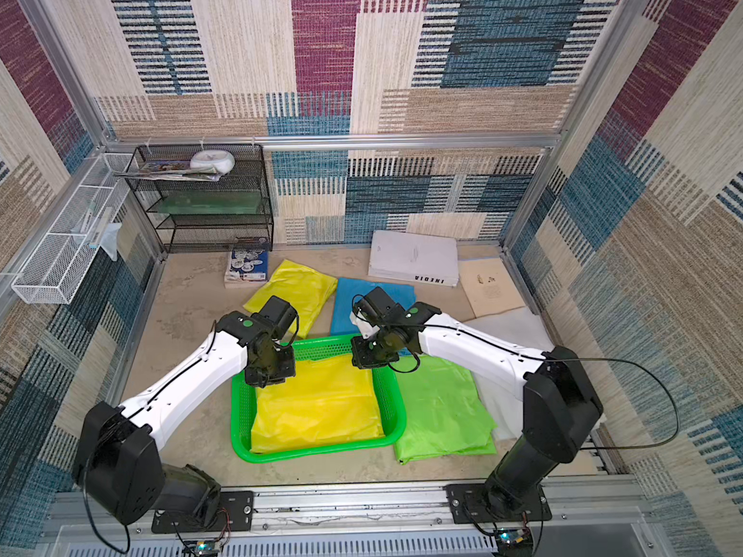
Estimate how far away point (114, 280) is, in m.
1.009
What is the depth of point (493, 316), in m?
1.031
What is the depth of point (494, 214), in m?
1.190
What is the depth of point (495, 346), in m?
0.523
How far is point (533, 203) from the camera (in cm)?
111.3
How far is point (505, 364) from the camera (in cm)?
50.0
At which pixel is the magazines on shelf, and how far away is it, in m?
(165, 170), 0.943 m
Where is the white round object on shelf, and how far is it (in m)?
(223, 161), 0.897 m
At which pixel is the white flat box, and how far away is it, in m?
(426, 259), 1.147 m
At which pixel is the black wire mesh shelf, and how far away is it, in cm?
(233, 210), 95.6 cm
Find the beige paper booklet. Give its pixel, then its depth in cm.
(489, 286), 111.9 cm
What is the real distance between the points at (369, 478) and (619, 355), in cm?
62.1
